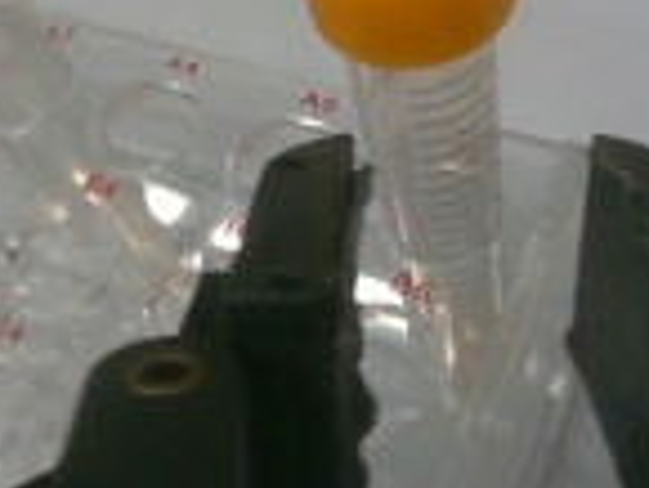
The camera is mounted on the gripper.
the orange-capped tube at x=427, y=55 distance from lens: 90 mm
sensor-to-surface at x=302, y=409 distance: 78 mm
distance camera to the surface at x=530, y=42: 232 mm
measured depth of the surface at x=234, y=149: 144 mm
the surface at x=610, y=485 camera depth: 177 mm
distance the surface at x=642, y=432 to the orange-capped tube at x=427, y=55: 39 mm
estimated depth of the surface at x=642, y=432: 86 mm
